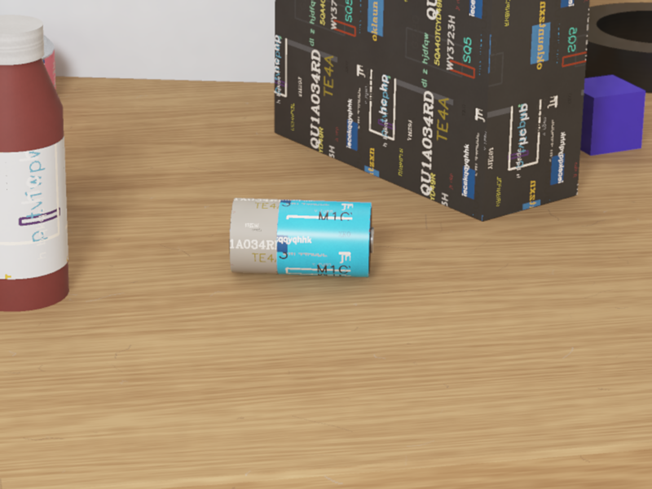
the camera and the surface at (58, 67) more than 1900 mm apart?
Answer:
no
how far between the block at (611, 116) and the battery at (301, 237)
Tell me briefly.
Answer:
Roughly 246 mm in a straight line.
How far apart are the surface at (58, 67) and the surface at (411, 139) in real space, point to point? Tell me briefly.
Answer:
It comes to 274 mm.
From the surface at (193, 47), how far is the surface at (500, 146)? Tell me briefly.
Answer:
Somewhere around 273 mm.
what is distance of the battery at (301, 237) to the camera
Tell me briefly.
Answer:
About 890 mm.
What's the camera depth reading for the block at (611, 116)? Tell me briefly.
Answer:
Looks like 1066 mm.
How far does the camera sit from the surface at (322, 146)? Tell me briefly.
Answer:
Looks like 1063 mm.
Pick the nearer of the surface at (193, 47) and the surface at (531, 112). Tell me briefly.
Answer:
The surface at (531, 112), it seems.
